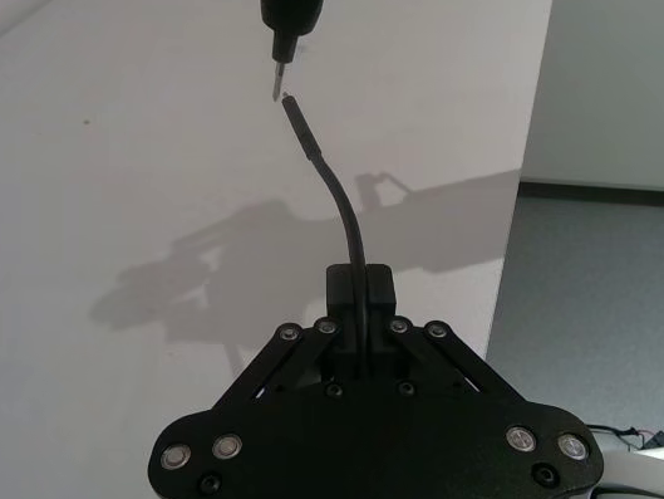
Q1. Give me the direct distance from the spot at 138,274 to the spot at 332,141. Answer in millimeters. Return JSON.
A1. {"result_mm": 177}

Q2. Order the spot at 370,72 and the spot at 18,177 by distance to the camera: which is closest? Return JSON.
A2. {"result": "spot at 18,177"}

Q3. What's the camera's distance to the spot at 138,274 (millimeters)? Return JSON.
A3. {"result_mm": 327}

Q4. Distance, the spot at 357,141 to the spot at 308,480 (millimeters)? Return JSON.
A4. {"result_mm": 328}

Q5. Which of these two is further from the camera: the spot at 308,480, the spot at 357,141? Return JSON.
A5. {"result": "spot at 357,141"}

